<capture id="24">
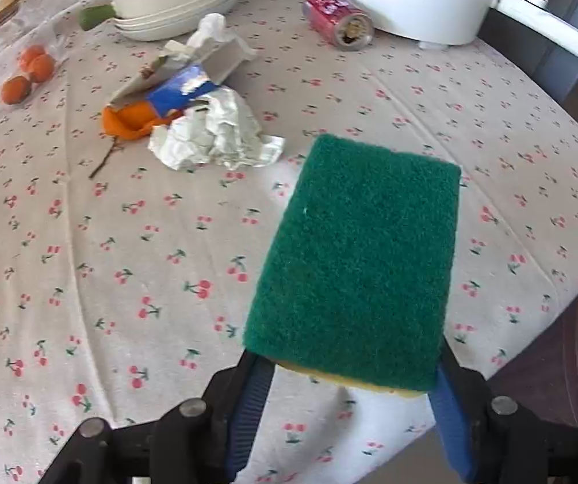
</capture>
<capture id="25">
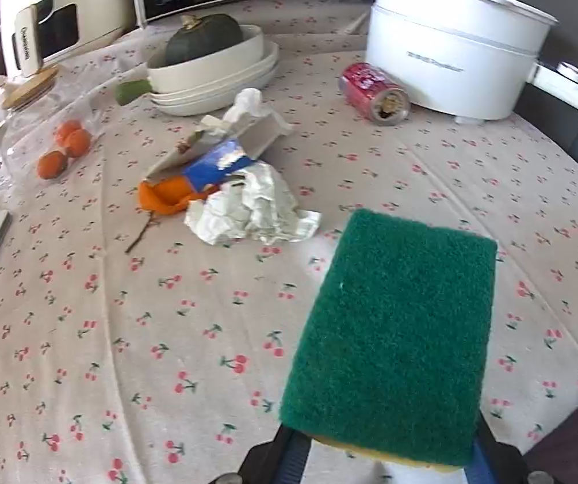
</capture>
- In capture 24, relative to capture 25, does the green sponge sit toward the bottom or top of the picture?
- top
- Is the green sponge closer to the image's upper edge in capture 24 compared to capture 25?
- yes
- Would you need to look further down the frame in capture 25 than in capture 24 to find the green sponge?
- yes
